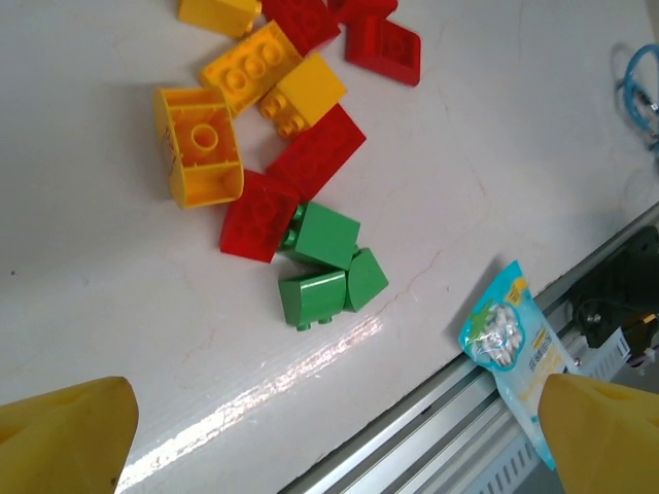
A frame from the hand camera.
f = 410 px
A straight line from the red lego seen at (314, 156) to the small green plastic brick seen at (312, 298) would be 3 inches long.
